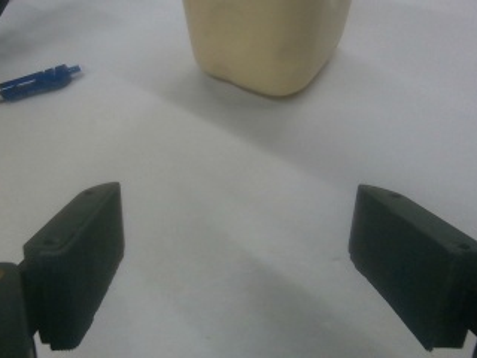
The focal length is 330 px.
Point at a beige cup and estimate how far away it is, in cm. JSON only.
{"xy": [266, 41], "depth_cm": 17.1}
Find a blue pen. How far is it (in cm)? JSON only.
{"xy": [52, 78], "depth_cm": 23.5}
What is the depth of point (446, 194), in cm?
15.9
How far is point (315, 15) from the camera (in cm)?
16.1
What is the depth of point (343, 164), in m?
0.176
